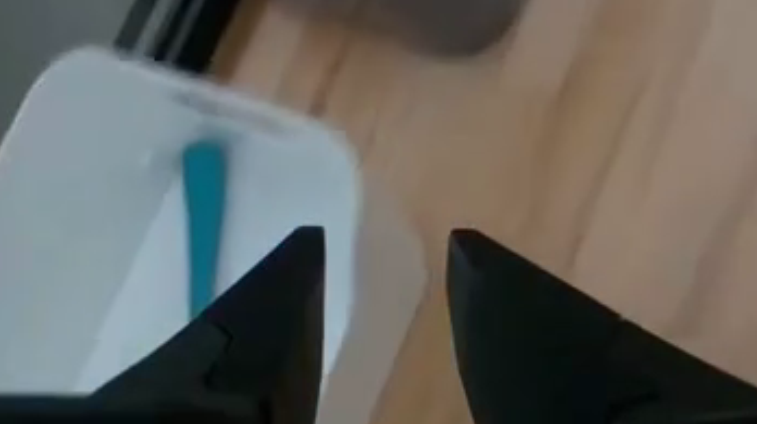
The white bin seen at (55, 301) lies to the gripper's left.
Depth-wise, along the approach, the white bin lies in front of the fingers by 0.14 m.
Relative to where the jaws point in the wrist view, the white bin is 0.09 m down.
